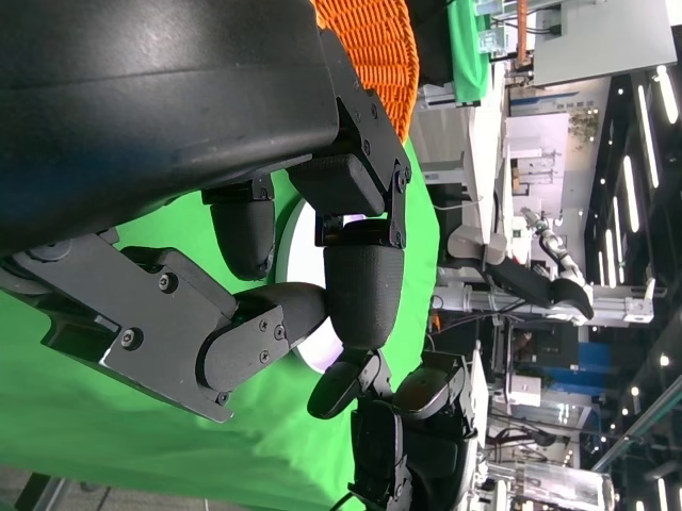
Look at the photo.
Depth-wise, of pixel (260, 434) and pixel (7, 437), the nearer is pixel (7, 437).
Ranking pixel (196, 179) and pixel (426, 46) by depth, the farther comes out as pixel (426, 46).
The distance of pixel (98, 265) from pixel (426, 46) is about 104.5 cm.
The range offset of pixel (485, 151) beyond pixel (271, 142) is 138.7 cm.
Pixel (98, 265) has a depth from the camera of 7.1 cm.
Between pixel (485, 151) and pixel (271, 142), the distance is 151.3 cm.
